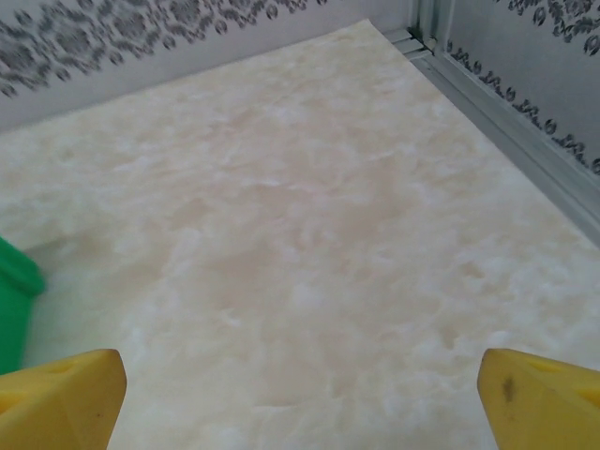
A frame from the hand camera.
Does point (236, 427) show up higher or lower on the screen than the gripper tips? Lower
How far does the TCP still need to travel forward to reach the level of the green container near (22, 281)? Approximately 14.7 centimetres
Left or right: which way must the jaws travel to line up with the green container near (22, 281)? Left
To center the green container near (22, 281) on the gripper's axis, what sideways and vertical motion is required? Left 19.6 centimetres, down 7.3 centimetres
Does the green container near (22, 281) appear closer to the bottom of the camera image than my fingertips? No
